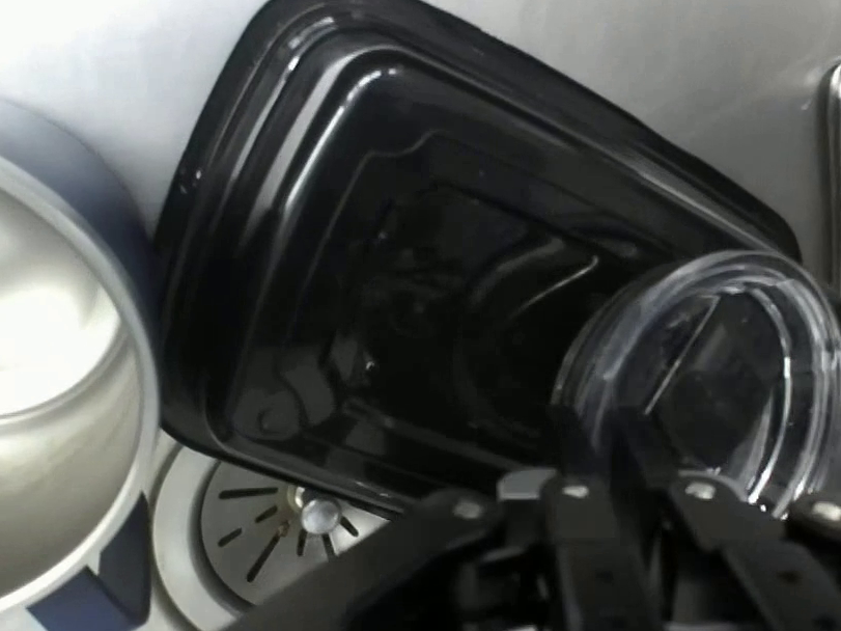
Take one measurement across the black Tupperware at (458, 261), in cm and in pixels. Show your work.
True size ≈ 13.6 cm
Edge pixels: (337, 491), (558, 74)
Size in pixels = √((558 − 337)² + (491 − 74)²) = 472 px
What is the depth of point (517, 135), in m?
0.190
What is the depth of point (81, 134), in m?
0.200
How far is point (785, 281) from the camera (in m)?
0.194
